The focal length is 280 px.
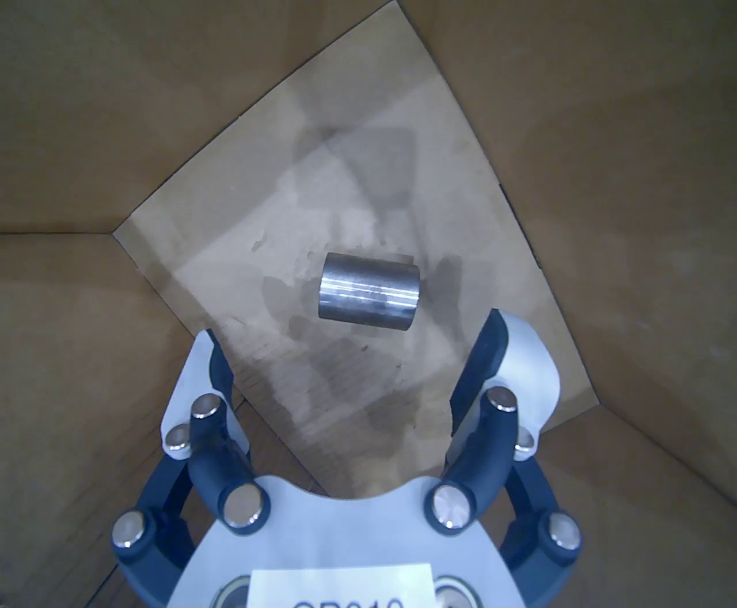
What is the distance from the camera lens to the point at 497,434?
0.222 ft

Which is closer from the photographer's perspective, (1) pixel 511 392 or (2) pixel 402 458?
(1) pixel 511 392

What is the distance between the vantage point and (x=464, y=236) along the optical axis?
16.8cm

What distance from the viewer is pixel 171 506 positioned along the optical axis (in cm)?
7.3

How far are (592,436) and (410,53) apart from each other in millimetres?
262

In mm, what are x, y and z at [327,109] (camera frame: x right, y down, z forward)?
(-20, -111, 151)

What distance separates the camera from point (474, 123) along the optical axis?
14.5cm

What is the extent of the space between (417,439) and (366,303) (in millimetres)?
129

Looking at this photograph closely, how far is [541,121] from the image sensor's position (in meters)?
0.103

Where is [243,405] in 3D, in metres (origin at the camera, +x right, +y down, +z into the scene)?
(-0.084, 0.070, 0.196)

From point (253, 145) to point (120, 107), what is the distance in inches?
2.64

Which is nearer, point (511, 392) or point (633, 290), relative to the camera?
point (511, 392)

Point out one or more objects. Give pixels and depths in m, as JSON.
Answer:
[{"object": "short metal cylinder", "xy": [368, 292], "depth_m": 0.131}]

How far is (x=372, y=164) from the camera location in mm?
158

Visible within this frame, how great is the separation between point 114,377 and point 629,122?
22.3 centimetres

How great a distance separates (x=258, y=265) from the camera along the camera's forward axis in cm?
17.5

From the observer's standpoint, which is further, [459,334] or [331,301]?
[459,334]

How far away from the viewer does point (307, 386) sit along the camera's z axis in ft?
0.644
